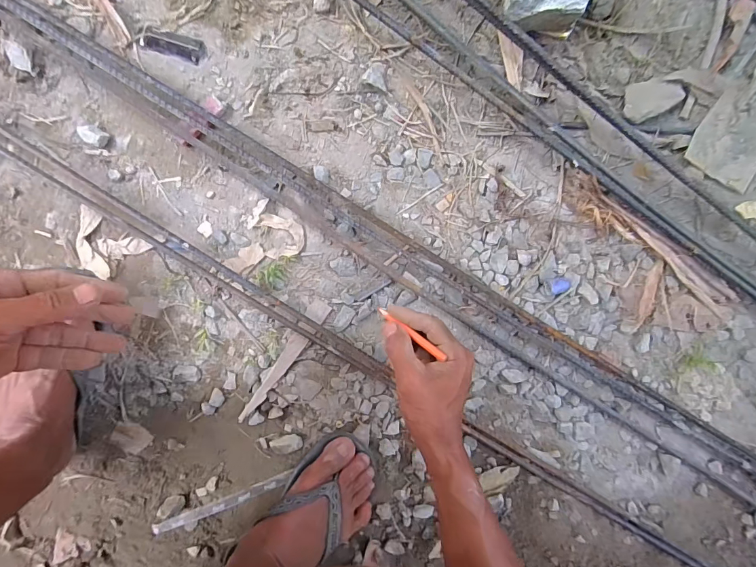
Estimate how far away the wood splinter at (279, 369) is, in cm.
51.5
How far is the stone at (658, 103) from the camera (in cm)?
48.1
